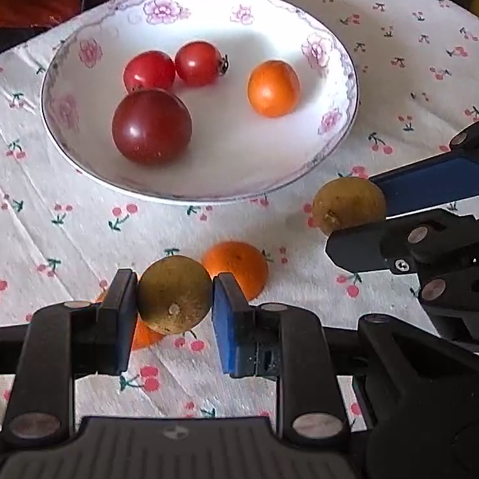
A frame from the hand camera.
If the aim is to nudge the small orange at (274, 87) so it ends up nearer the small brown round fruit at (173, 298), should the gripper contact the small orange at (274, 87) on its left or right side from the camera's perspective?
Right.
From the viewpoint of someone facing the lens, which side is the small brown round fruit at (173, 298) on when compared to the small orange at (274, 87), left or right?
Right.
